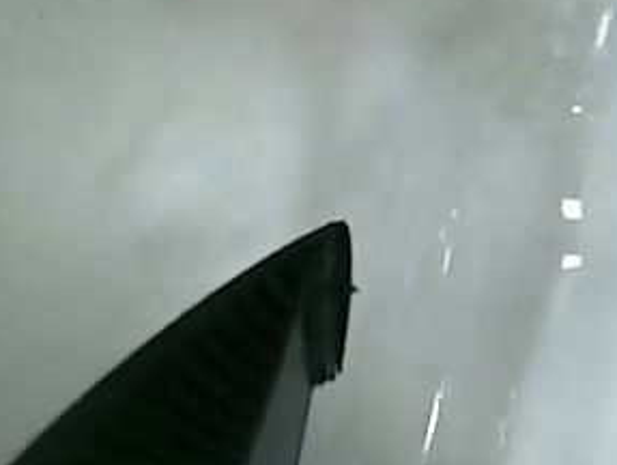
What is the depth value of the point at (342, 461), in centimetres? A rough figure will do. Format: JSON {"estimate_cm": 21}
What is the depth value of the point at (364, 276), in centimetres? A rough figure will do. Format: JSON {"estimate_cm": 19}
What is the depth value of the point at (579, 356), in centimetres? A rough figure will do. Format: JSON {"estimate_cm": 19}
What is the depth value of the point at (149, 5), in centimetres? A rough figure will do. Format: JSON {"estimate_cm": 18}
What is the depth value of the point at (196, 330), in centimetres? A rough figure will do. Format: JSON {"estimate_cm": 11}
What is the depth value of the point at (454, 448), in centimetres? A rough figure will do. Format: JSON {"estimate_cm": 21}
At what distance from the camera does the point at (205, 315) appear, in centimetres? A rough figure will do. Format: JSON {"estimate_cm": 12}
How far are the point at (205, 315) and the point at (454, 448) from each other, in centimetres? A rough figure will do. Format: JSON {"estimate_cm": 10}
